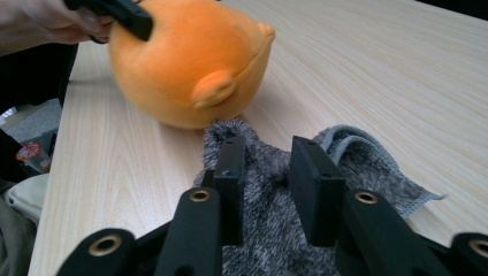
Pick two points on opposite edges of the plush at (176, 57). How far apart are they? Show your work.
True size ≈ 12.7 cm
Opposite edges: (111, 36), (259, 85)
Size in the image = sqrt((259 - 111)^2 + (85 - 36)^2) = 156 px
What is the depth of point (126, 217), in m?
0.20
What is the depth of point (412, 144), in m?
0.22
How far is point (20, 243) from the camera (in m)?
0.27
